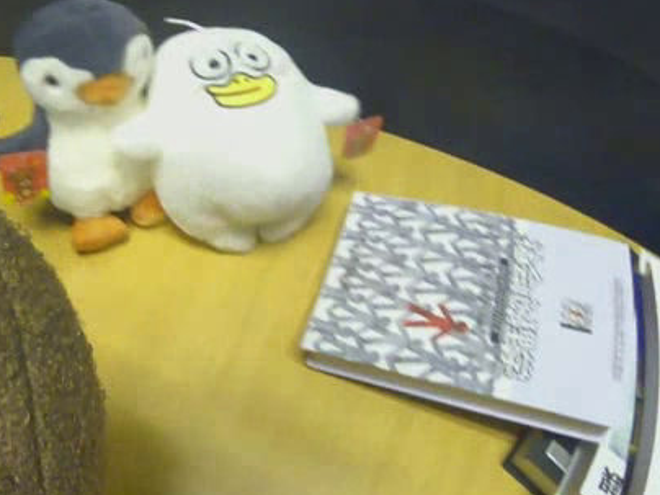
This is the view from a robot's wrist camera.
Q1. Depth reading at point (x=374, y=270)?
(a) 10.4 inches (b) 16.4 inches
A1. (b)

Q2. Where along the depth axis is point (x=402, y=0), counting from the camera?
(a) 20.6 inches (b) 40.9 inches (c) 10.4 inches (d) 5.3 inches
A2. (a)

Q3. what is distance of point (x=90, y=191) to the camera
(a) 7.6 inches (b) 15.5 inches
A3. (b)

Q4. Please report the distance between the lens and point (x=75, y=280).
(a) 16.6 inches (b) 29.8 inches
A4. (a)

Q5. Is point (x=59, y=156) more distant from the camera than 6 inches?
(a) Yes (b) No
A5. (a)

